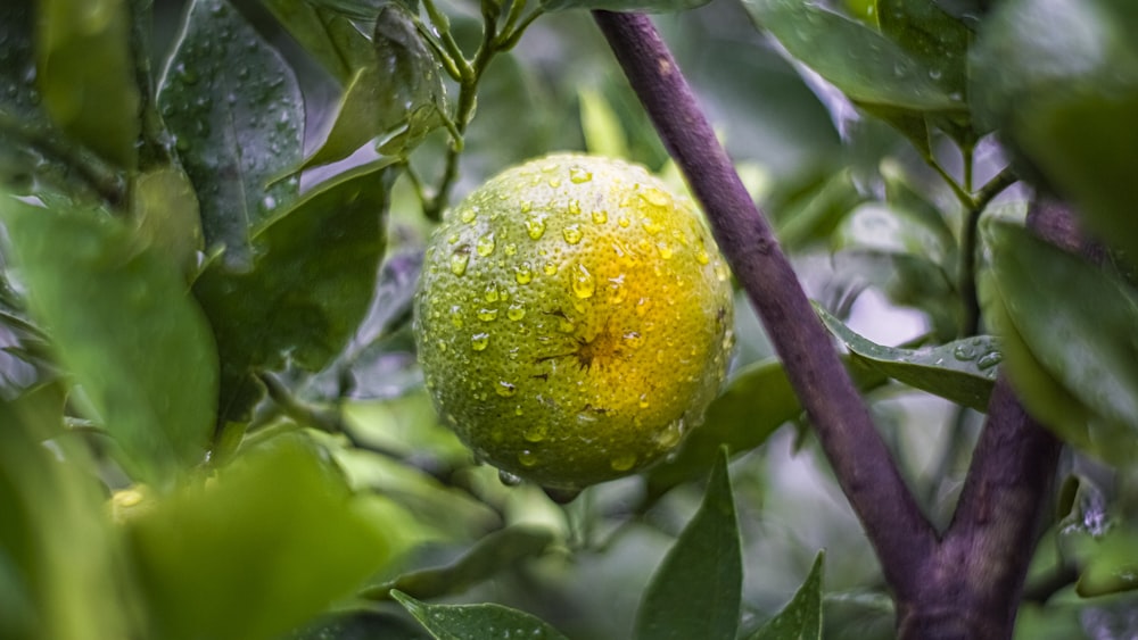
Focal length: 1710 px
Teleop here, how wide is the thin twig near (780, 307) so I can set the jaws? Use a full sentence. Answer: The width across the thin twig near (780, 307) works out to 0.9 centimeters.
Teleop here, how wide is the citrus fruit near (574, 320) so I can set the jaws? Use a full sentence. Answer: The width across the citrus fruit near (574, 320) works out to 6.5 centimeters.
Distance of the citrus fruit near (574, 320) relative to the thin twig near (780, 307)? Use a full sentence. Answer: A string stretched from the thin twig near (780, 307) to the citrus fruit near (574, 320) would measure 4.1 centimeters.
